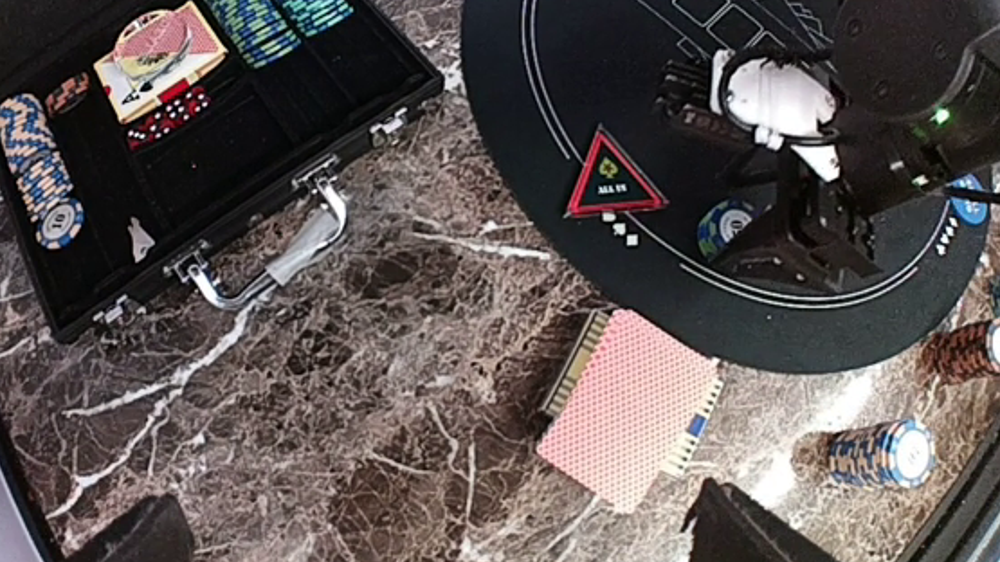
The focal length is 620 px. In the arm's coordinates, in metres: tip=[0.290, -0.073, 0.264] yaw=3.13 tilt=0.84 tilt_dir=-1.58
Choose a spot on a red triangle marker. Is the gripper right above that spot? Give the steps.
Red triangle marker: pixel (611, 181)
Going straight down, the gripper lands at: (441, 486)
Offset right in the picture ≈ 0.112 m
Offset up in the picture ≈ 0.182 m
Picture right, in the arm's axes = (cos(yaw), sin(yaw)) = (cos(3.13), sin(3.13)) = (-1.000, 0.012)
Picture up, in the arm's axes = (-sin(yaw), cos(yaw)) = (-0.012, -1.000)
Move = offset right · picture right + offset up · picture up = 0.112 · (-1.000, 0.012) + 0.182 · (-0.012, -1.000) = (-0.114, -0.181) m
Goal = tip + move = (0.290, -0.073) + (-0.114, -0.181) = (0.176, -0.254) m
Distance to move = √((-0.114)² + (-0.181)²) = 0.214 m
Lined up (within 0.02 m)? 0.214 ≥ 0.02, so no
